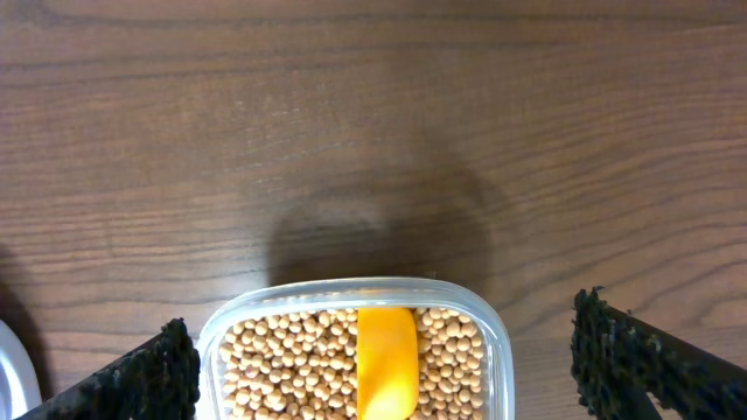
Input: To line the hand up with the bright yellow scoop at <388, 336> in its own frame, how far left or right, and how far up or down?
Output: It's 0.01 m to the right and 0.07 m down.
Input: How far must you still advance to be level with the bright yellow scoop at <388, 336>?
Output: It's 0.07 m.
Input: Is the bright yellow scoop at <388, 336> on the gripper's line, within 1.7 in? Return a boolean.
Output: False
